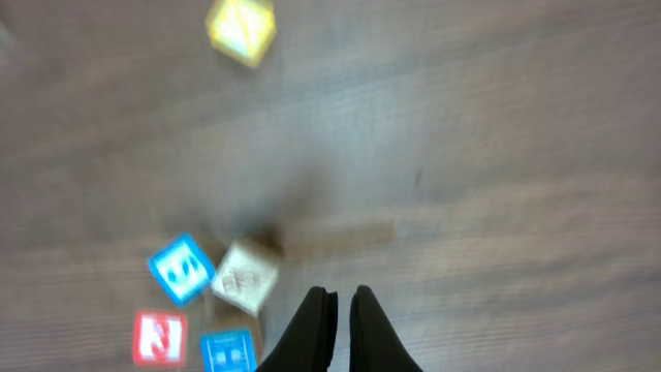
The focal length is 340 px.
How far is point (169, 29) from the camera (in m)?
0.217
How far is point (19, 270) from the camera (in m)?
0.217
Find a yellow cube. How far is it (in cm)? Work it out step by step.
Location: (242, 19)
Endpoints: (209, 33), (275, 33)
Apparent size = 275 - 209 = 66 px
True size ≈ 3.7 cm
Distance = focal length × true size / apparent size = 340 × 3.7 / 66 = 19.1 cm
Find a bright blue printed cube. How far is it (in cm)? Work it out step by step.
Location: (182, 268)
Endpoints: (166, 248), (201, 292)
Apparent size = √((201 - 166)² + (292 - 248)²) = 56 px
True size ≈ 3.2 cm
Distance = focal length × true size / apparent size = 340 × 3.2 / 56 = 19.4 cm
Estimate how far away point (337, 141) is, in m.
0.226
